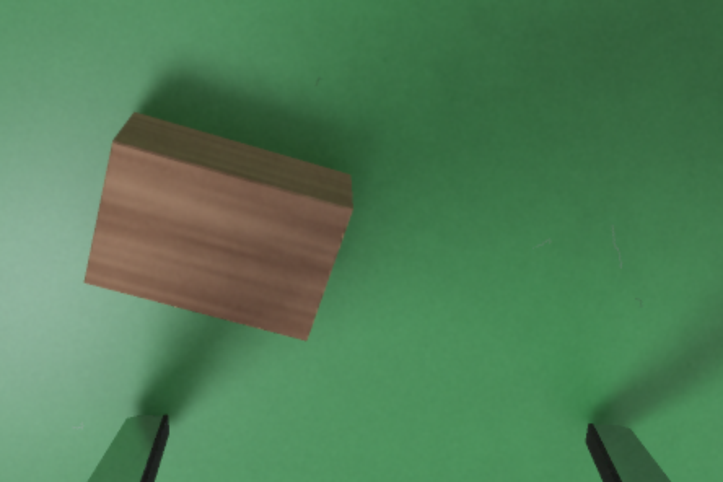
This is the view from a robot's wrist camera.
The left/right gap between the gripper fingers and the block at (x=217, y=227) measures 3 cm left.
